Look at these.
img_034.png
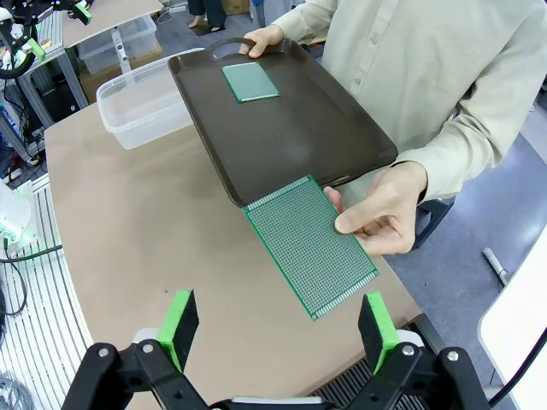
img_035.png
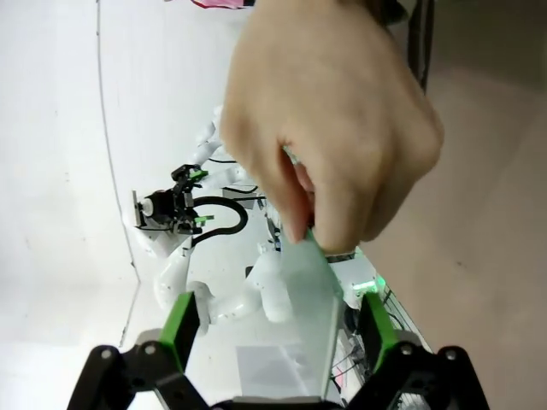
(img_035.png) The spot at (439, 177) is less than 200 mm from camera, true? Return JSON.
{"answer": false}
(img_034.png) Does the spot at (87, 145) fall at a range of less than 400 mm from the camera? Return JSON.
{"answer": false}
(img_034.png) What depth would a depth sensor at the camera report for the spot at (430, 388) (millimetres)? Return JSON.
{"answer_mm": 86}
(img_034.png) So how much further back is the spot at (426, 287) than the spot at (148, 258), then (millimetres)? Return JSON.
{"answer_mm": 926}
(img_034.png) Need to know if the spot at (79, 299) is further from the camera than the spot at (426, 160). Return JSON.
{"answer": true}
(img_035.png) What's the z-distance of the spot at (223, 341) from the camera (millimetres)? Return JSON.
{"answer_mm": 2841}
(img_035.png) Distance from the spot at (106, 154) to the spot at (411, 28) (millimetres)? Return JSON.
{"answer_mm": 3156}
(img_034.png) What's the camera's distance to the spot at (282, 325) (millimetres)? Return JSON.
{"answer_mm": 537}
